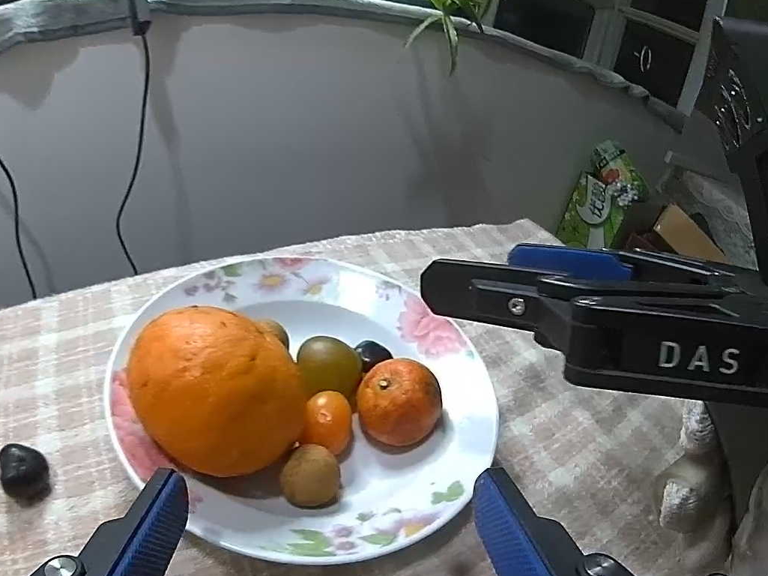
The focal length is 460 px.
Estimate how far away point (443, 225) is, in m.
0.66
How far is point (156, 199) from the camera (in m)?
0.44
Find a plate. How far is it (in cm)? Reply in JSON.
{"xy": [399, 495], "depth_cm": 18.1}
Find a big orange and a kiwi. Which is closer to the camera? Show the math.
Big orange: at (216, 393), depth: about 14.6 cm
Kiwi: at (312, 471), depth: about 17.3 cm
Compare the depths: 14.6 < 17.3
Closer to the camera: big orange
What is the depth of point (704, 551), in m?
0.18
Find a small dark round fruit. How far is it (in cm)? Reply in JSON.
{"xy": [25, 481], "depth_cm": 16.1}
